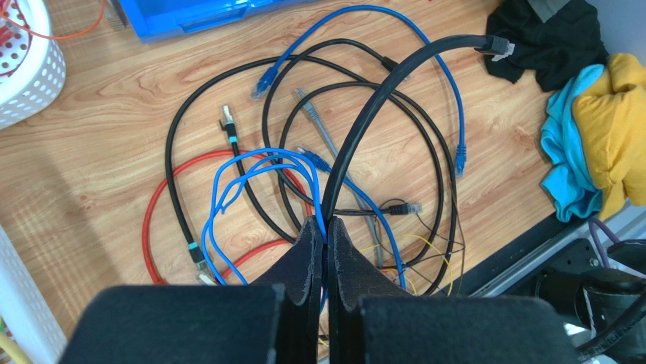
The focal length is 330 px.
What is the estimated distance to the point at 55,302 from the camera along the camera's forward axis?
30.9cm

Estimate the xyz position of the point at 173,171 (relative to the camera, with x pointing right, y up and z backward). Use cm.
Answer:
(-16.2, 1.4, -34.3)

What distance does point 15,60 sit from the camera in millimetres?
318

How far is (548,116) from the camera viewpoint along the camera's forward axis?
0.484 meters

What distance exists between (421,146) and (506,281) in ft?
0.694

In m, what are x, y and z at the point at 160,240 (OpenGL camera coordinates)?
(-0.173, -0.057, -0.338)

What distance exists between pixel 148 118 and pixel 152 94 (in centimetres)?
2.7

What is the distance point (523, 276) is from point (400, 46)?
13.78 inches

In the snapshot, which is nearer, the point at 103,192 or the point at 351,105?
the point at 103,192

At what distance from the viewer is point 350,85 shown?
0.394m

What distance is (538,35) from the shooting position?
0.463 metres

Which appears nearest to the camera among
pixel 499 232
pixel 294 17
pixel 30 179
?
pixel 30 179

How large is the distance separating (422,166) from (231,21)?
0.936 ft

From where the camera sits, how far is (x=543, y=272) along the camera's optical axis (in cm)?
43.3

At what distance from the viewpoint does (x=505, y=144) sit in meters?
0.460

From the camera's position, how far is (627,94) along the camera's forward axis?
408 mm

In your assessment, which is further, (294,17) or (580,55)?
(580,55)
